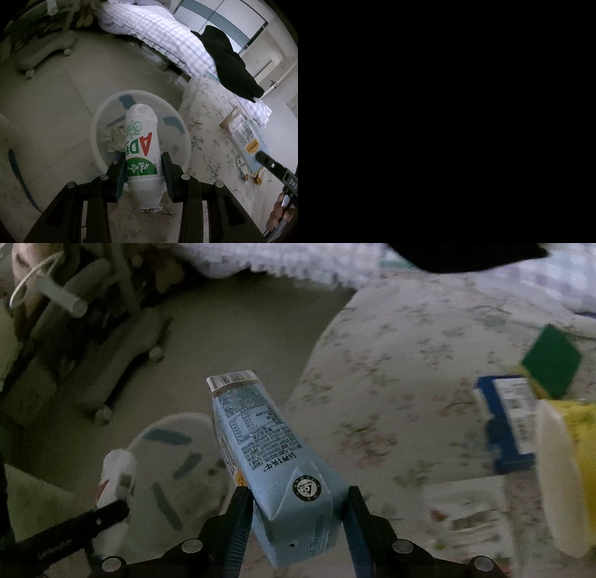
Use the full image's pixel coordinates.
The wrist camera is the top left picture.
The width of the white bottle at (142, 149) is 3.3 cm.
Between the white bottle at (142, 149) and the white bin at (179, 119), the distance is 14.4 cm.
Of the white bin at (179, 119) and the white bottle at (142, 149), the one with the larger depth is the white bin.
